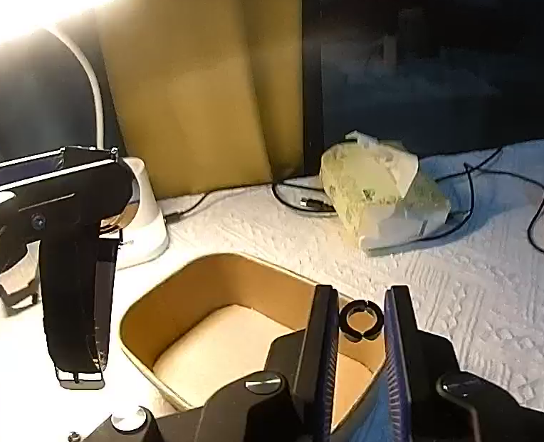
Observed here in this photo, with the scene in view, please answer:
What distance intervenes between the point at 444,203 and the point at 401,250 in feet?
0.192

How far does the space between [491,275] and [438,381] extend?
29.6 centimetres

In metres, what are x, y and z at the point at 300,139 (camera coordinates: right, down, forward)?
(0.032, -0.095, 0.502)

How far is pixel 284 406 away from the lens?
0.078 m

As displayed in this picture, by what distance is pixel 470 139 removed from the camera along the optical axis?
1.767 ft

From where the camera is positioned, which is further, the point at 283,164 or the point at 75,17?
the point at 283,164

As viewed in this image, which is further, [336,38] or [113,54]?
[336,38]

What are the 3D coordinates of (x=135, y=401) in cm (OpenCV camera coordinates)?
(-10.1, 12.7, 28.2)

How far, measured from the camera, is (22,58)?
40.3 cm

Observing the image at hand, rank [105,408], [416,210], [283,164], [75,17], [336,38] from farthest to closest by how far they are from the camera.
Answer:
[283,164], [336,38], [75,17], [416,210], [105,408]

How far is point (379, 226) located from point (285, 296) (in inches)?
4.49

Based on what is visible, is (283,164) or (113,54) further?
(283,164)

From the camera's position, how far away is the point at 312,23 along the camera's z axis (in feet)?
1.407

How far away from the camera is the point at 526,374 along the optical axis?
9.64 inches

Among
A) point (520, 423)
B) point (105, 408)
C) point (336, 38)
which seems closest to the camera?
point (520, 423)

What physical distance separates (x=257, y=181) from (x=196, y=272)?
0.705ft

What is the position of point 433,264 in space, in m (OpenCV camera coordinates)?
(0.138, 0.039, 0.358)

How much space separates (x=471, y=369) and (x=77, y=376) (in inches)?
9.45

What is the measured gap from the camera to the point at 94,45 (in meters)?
0.421

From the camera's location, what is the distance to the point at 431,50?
492 millimetres

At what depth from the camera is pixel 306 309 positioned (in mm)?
291

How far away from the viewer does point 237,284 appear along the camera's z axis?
33.1 cm

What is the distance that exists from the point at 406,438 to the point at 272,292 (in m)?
0.241
